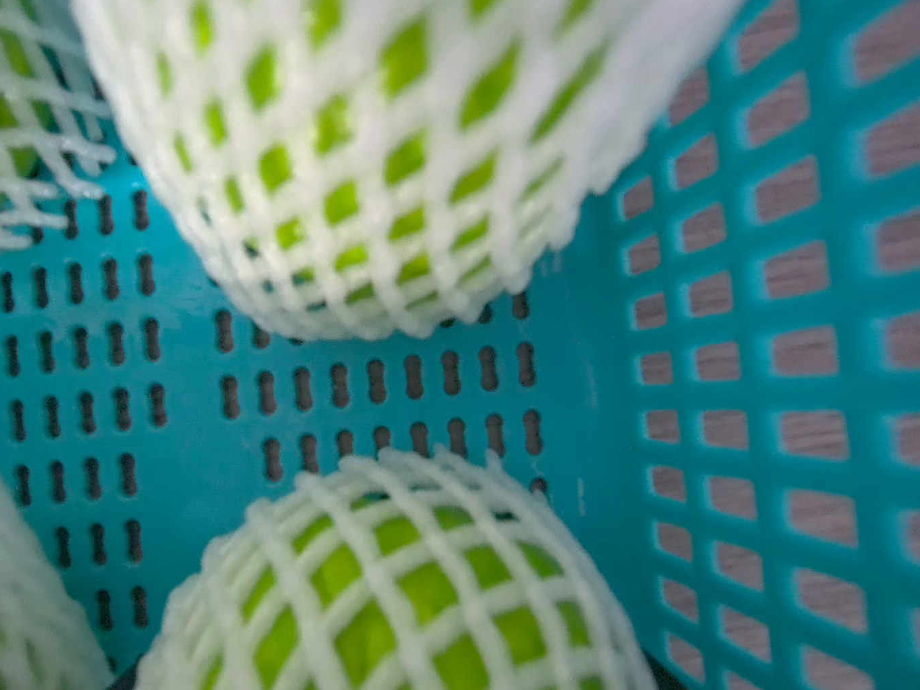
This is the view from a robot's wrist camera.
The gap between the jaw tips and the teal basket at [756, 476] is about 7.1 centimeters.
